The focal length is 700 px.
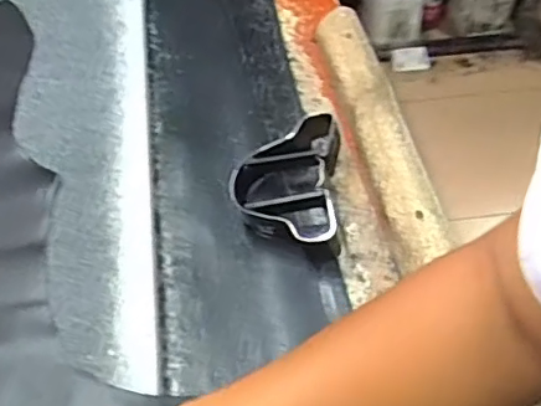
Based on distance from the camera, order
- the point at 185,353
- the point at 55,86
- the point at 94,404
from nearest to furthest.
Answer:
the point at 94,404
the point at 185,353
the point at 55,86

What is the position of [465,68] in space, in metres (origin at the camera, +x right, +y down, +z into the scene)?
(0.656, -0.449, 2.312)

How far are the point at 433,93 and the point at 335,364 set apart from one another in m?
2.036

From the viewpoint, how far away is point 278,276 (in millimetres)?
560

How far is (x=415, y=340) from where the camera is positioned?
0.365m

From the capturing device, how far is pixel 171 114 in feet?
2.260

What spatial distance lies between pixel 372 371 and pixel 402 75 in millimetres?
2055

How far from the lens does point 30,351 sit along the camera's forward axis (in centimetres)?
48.3

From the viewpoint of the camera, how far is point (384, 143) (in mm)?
596

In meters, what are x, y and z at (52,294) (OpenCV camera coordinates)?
(-0.157, 0.066, 0.513)

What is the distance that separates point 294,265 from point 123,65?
0.903 feet

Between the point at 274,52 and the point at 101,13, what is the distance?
19.1 centimetres

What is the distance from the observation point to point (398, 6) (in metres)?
2.278

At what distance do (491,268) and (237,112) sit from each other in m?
0.370

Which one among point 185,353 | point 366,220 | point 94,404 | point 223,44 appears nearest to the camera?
point 94,404

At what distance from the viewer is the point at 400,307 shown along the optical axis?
383 mm

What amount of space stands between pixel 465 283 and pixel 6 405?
0.298 m

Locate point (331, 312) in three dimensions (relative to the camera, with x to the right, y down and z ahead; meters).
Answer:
(0.046, 0.081, 0.524)

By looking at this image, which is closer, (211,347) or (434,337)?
(434,337)

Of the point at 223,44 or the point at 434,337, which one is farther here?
the point at 223,44

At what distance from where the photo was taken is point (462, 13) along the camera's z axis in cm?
233.9

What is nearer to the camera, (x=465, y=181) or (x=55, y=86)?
(x=55, y=86)

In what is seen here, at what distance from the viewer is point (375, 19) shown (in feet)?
7.546
